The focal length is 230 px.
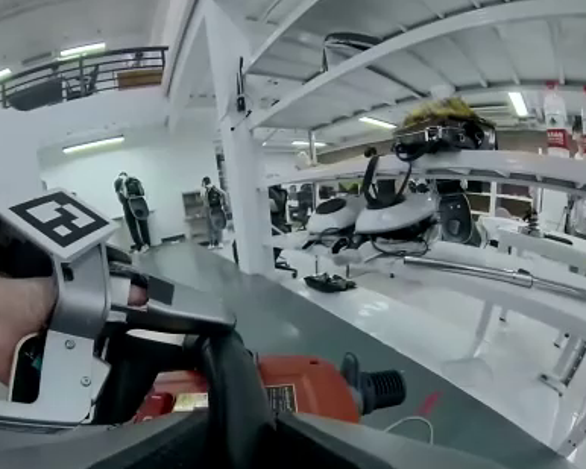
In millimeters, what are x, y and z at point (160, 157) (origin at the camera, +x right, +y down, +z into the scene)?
(-2631, -1741, 4322)

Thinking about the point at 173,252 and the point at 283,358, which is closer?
the point at 283,358

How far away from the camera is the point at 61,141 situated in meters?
2.999

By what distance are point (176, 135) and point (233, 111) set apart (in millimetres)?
3728

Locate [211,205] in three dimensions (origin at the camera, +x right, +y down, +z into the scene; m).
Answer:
(-1.585, -0.622, 4.471)

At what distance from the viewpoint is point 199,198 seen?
481.0 cm

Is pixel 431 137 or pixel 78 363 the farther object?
pixel 431 137

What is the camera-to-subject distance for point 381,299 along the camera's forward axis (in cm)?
152.6

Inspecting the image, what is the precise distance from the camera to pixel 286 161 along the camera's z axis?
6357 millimetres

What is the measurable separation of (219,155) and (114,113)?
2.497 m

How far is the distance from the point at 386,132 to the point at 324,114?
16.663 feet

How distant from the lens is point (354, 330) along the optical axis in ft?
3.273

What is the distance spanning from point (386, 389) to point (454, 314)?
5.521 feet

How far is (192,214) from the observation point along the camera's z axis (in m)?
4.727

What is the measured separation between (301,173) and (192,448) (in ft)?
4.228

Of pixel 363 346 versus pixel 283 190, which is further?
pixel 283 190

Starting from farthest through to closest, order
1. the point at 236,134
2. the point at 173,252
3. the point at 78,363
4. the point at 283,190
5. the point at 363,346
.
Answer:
the point at 173,252 > the point at 283,190 > the point at 236,134 > the point at 363,346 > the point at 78,363

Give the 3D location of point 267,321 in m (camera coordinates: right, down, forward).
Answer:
(-0.120, 0.439, 1.111)

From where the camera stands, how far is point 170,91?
3.267 meters

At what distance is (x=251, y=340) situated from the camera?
93.7 cm

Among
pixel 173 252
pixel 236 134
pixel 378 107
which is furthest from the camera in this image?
pixel 173 252

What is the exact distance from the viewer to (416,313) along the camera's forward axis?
4.310 ft

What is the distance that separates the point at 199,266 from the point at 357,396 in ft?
7.504
